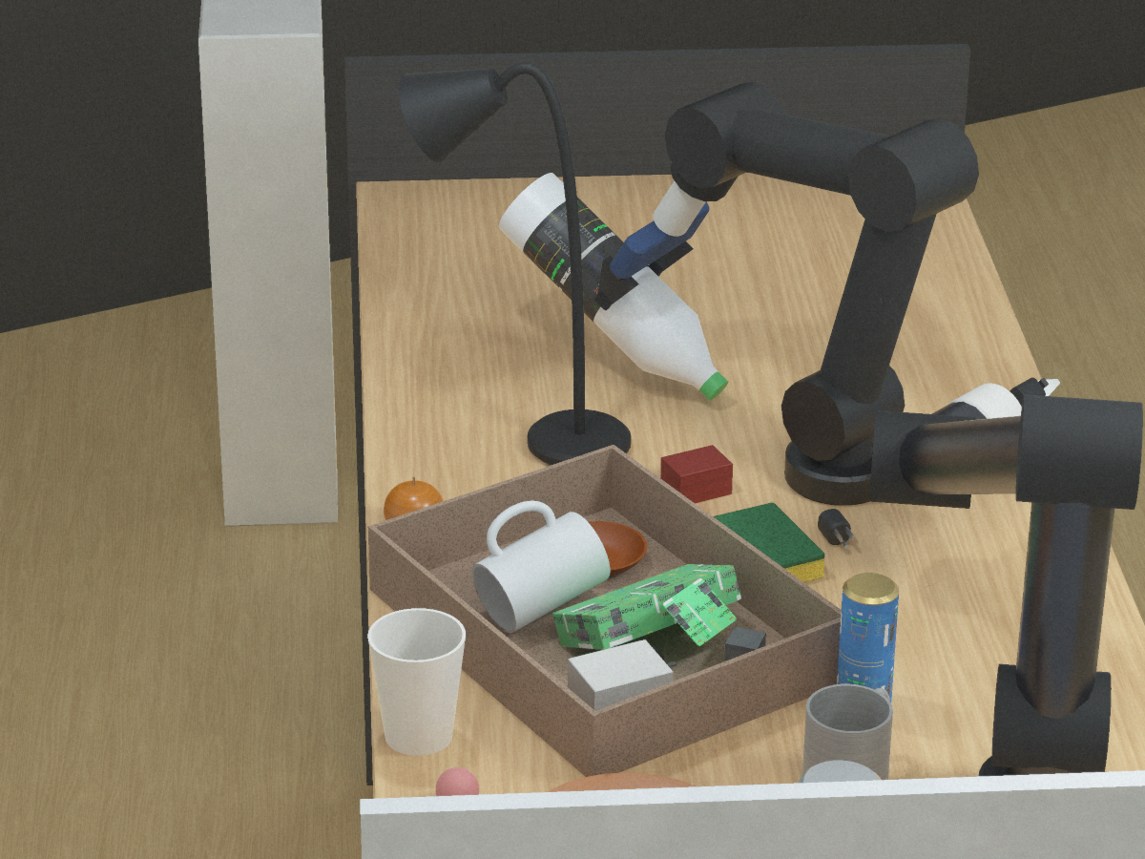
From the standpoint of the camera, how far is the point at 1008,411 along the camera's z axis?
318.5cm

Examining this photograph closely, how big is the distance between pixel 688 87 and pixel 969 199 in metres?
2.300

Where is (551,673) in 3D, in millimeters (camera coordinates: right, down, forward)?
(-21, 237, 3085)

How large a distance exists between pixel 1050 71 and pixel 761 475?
3.365m

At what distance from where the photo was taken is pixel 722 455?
11.103ft

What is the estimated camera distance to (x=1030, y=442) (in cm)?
265.2

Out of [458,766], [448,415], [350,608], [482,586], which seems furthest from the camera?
[350,608]

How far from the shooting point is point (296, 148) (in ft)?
15.834

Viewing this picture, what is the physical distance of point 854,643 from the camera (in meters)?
2.989

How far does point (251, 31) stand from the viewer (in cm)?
474.7

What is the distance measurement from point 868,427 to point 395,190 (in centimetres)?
93.4

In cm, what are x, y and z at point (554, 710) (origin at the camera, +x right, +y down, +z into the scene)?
(-1.6, 26.2, 295.6)

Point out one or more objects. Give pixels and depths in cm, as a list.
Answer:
- mug (538, 567): 311.3 cm
- card (699, 612): 307.0 cm

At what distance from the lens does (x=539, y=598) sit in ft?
10.214

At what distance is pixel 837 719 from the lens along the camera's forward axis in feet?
9.633

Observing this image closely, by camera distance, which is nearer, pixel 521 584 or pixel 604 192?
pixel 521 584

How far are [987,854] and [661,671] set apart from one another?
53.4 cm

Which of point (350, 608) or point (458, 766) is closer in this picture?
point (458, 766)
